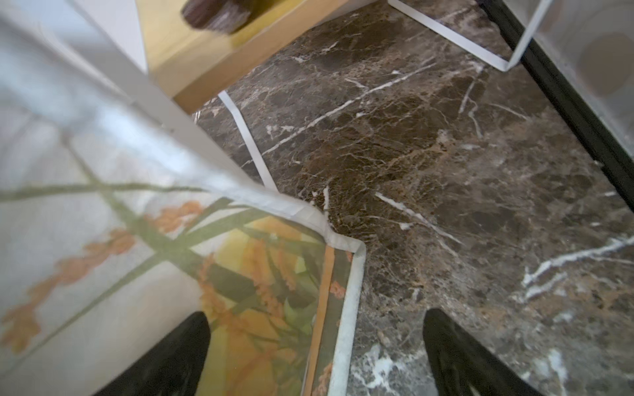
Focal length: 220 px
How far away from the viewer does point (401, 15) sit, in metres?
0.319 metres
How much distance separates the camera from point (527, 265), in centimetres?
17.3 centimetres
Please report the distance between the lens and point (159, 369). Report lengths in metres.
0.066 metres
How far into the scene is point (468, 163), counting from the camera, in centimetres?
21.5 centimetres
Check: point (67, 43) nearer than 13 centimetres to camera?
yes
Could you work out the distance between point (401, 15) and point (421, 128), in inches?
7.5 inches
